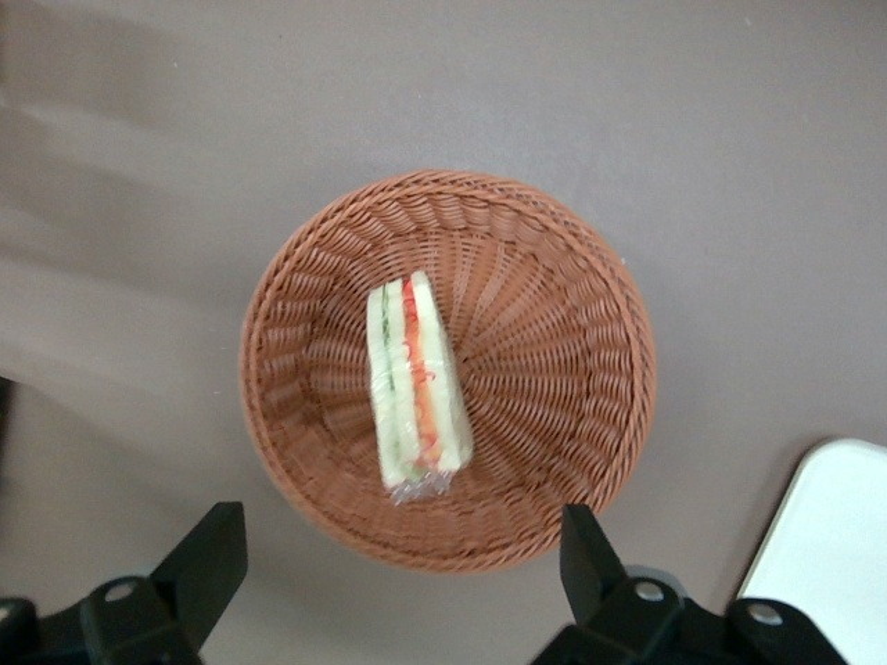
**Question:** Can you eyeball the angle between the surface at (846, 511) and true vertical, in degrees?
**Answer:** 88

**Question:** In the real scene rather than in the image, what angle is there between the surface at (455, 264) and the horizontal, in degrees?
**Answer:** 7

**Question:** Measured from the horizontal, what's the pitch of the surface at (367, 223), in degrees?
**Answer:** 60

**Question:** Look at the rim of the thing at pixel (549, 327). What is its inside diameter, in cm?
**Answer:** 27.1

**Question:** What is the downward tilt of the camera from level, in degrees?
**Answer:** 79

